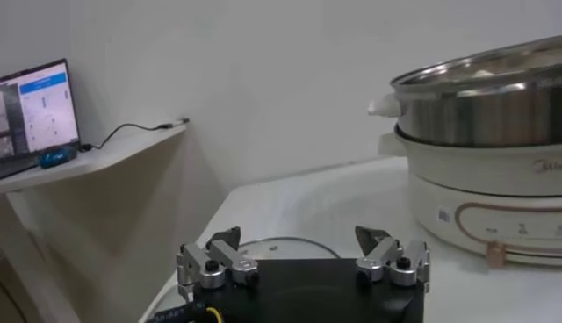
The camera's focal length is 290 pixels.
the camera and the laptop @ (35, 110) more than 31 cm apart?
Yes
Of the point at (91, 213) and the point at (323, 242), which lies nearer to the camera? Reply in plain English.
The point at (323, 242), I think.
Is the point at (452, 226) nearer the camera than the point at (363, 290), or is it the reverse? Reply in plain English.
Should be the point at (363, 290).
